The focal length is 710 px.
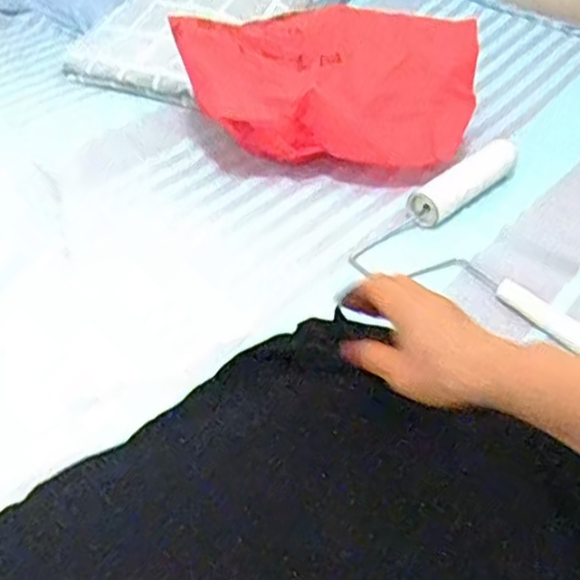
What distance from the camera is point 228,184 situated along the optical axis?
0.816m

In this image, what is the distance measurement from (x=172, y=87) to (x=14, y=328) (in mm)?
467

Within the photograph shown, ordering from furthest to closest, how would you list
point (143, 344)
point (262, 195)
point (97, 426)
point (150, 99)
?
point (150, 99) > point (262, 195) > point (143, 344) > point (97, 426)

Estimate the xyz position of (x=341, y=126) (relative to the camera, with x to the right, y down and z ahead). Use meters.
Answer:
(0.059, -0.187, 0.808)

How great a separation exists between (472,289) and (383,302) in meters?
0.215

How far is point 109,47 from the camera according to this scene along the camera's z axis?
1.057m

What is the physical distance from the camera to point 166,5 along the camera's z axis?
1083 millimetres

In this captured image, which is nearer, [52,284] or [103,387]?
[103,387]

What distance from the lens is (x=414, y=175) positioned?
0.828m

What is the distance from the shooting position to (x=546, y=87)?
1.301 meters

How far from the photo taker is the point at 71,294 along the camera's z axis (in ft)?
2.311

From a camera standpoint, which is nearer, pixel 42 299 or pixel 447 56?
pixel 42 299

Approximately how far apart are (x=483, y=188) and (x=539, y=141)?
2.252 feet

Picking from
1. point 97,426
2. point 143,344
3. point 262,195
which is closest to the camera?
point 97,426

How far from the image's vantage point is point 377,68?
31.72 inches

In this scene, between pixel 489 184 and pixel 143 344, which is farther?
pixel 489 184

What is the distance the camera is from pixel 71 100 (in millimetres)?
1017

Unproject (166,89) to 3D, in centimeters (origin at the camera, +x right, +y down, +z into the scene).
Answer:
(-17.1, -28.0, 99.4)

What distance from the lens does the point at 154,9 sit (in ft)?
3.558

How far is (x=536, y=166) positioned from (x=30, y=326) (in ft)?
3.705

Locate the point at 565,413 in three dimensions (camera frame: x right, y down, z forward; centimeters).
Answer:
(15.7, 7.0, 39.8)

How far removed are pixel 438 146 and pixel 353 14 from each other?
0.620 feet

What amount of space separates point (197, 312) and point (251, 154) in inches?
10.74
